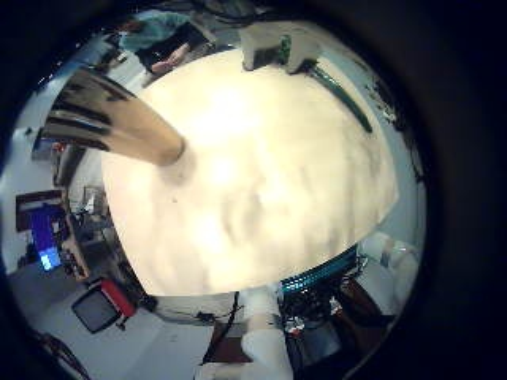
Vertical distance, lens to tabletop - 0.267 m
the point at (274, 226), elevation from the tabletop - 0.000 m
